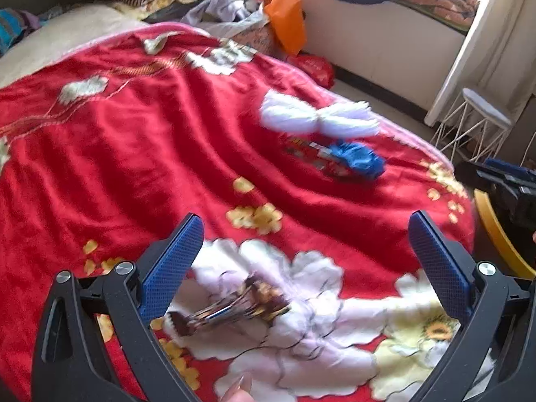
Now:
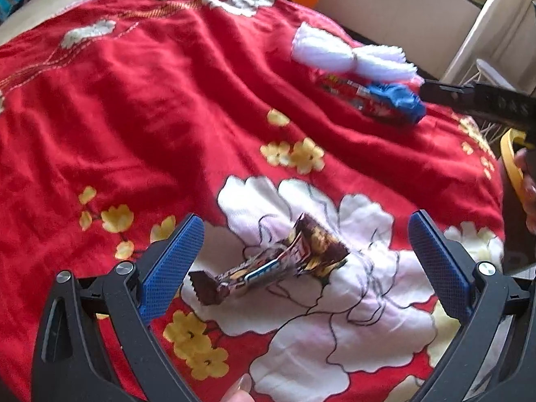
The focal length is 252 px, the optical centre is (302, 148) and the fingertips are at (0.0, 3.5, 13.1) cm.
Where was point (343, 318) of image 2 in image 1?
[288, 353]
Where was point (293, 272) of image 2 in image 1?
[244, 316]
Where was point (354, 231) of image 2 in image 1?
[305, 282]
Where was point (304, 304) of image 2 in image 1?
[256, 340]
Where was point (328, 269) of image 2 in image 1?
[272, 315]
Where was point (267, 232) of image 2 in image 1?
[226, 285]
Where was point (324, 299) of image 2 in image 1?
[270, 337]
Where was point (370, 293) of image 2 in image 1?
[310, 334]
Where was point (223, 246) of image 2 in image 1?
[193, 293]
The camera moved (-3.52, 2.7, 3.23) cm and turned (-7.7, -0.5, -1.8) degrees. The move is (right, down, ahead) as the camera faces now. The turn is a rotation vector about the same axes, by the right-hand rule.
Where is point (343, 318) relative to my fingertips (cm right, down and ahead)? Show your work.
Match in image 1: (288, 353)
Lens distortion: too large to triangulate
Estimated depth: about 11.3 cm
Right of the camera: about 2.3 cm
Down from the camera: about 9.3 cm
From the fingertips = (right, down, depth) - fingertips = (2.3, 9.3, 11.3) - (0.0, 3.5, 13.1) = (2.3, 5.8, -1.8) cm
If I closed now, would that point be between the fingertips? no
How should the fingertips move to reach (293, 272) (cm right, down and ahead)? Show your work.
Match in image 1: (244, 316)
Lens distortion: too large to triangulate
Estimated depth: about 11.6 cm
Right of the camera: about -0.4 cm
Down from the camera: about 6.2 cm
From the fingertips = (right, down, depth) - fingertips = (-0.4, 6.2, 11.6) - (0.0, 3.5, 13.1) = (-0.4, 2.7, -1.5) cm
If I closed now, would that point be between the fingertips? no
